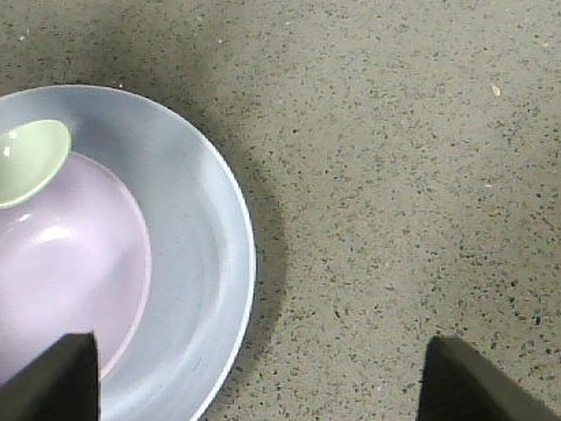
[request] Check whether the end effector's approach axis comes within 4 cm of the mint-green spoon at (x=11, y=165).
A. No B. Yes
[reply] A
